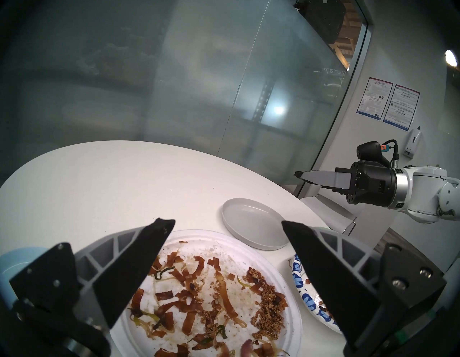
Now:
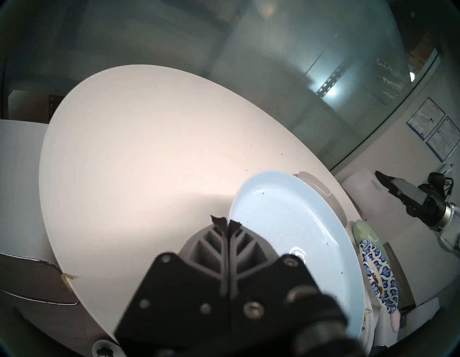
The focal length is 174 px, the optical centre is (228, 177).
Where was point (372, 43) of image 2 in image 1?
[289, 53]
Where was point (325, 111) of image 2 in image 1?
[270, 132]
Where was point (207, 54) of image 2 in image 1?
[135, 118]
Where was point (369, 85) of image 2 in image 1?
[303, 94]
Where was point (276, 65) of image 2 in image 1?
[203, 108]
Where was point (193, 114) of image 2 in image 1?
[103, 177]
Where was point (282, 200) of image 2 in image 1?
hidden
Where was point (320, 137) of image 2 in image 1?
[277, 156]
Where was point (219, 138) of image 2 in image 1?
[129, 192]
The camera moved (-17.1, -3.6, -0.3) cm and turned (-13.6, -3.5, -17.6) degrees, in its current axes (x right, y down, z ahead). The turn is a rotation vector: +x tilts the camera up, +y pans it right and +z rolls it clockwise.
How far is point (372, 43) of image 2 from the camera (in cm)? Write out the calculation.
Match in image 1: (289, 53)
Lens distortion: too large to triangulate
Depth by eye ≈ 81.4 cm
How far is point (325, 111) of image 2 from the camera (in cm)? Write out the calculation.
Match in image 1: (270, 132)
Lens distortion: too large to triangulate
Depth by eye ≈ 120.7 cm
